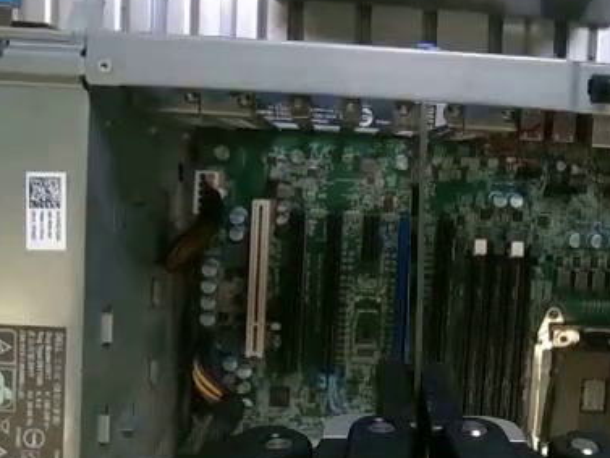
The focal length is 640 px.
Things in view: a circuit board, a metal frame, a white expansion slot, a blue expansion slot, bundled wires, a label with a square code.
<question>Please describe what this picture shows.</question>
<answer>The picture shows the inside of an open computer chassis, with a circuit board carrying slots and other components, and dark gripper parts along the lower edge.</answer>
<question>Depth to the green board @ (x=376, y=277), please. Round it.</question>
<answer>Around 36cm</answer>
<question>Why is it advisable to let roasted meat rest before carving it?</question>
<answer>Resting helps the meat retain more of its juices when it is carved.</answer>
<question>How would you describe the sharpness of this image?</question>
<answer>Somewhat soft and slightly blurred</answer>
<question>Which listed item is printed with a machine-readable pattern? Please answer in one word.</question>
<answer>Label</answer>
